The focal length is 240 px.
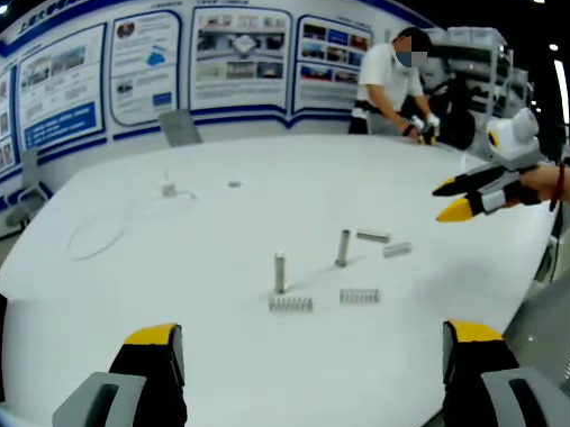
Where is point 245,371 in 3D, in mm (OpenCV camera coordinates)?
(-43, 155, 197)

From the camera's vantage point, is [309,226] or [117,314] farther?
[309,226]

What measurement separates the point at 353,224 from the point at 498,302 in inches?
12.03

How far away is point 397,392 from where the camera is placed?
163mm

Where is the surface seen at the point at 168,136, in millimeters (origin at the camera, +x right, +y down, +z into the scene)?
(-719, -461, 1274)

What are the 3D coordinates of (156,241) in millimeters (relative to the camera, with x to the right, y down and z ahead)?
(-231, 48, 382)

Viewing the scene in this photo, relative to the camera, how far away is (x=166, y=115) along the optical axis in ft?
4.239

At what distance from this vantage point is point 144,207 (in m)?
0.490

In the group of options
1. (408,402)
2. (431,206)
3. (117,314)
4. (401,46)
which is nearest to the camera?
(408,402)

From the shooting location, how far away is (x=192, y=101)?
1.892 metres

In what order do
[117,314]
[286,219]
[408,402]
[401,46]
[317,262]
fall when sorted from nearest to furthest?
[408,402] < [117,314] < [317,262] < [286,219] < [401,46]

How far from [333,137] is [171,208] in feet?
3.240

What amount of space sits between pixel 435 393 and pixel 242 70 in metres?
2.391

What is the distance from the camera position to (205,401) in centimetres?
16.2

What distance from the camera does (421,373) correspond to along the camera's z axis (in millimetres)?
176

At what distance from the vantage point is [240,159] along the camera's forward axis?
31.86 inches

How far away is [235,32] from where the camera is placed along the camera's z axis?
169.1cm

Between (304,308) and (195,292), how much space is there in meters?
0.143

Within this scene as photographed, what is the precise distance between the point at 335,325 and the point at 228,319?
123mm

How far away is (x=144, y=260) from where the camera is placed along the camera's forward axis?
0.337 metres

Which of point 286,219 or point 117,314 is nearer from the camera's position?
point 117,314

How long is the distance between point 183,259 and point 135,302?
109 millimetres

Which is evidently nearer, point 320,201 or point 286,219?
point 286,219
